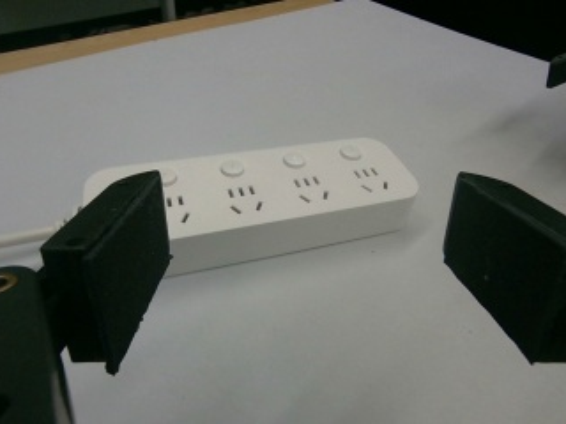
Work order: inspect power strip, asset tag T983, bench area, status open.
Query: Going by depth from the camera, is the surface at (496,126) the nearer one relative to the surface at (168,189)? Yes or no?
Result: No.
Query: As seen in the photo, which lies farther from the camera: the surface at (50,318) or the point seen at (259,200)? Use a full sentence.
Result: As for the surface at (50,318) and the point seen at (259,200), the farther away is the point seen at (259,200).
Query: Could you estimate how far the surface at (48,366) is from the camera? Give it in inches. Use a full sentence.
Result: The surface at (48,366) has a depth from the camera of 2 inches.
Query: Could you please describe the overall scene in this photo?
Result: A white power strip with a row of sockets and round buttons lies on a pale tabletop, with a white cord leading off to the left. Dark gripper fingers appear on the left and right sides of the view. A light brown edge of the table and a dark area can be seen in the background.
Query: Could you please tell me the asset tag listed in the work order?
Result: Asset tag T983
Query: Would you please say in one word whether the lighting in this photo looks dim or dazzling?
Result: Dim
